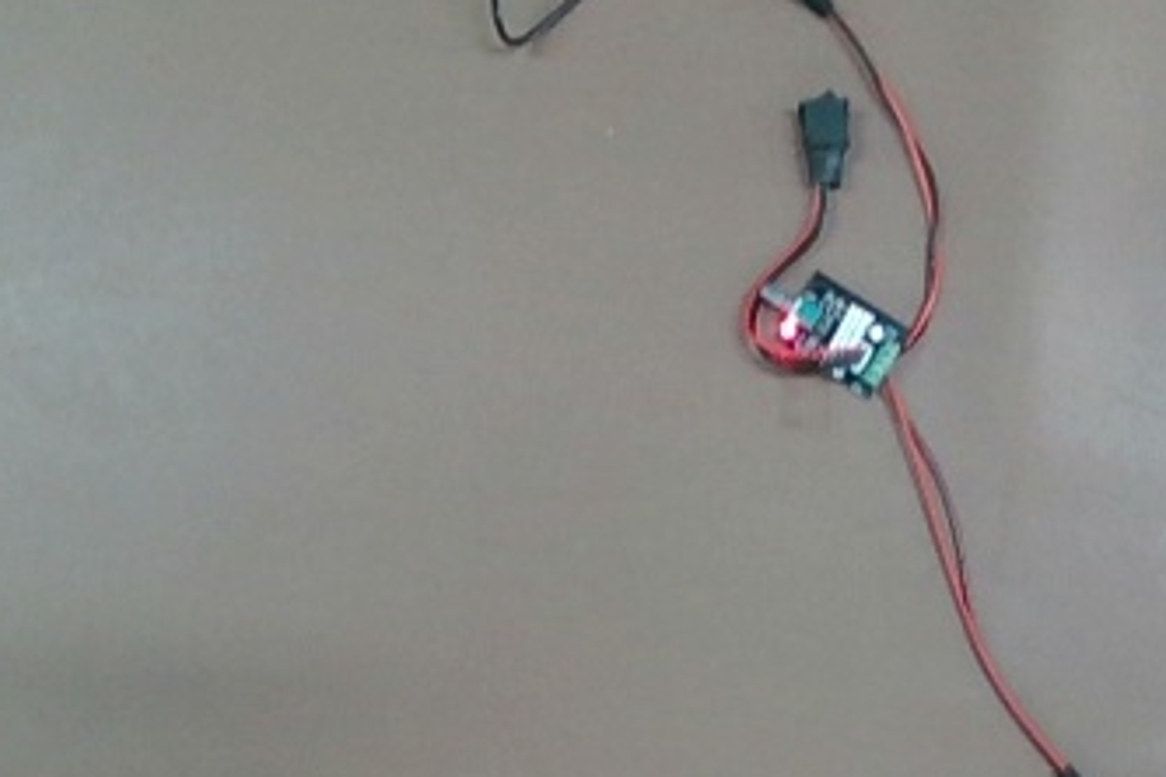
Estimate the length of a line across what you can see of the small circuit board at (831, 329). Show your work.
Actual size ≈ 4.9 cm
Edge pixels: (794, 306), (892, 367)
Size in pixels = √((892 - 794)² + (367 - 306)²) = 115 px
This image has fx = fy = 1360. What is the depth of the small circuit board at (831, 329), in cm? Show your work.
Depth = focal length × actual size / size in pixels = 1360 × 4.9 / 115 = 57.9 cm
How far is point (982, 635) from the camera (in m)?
0.601
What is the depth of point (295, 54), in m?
0.576
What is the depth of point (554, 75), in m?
0.579
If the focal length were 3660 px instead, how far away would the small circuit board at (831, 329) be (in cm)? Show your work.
Depth = focal length × actual size / size in pixels = 3660 × 4.9 / 115 = 155.9 cm
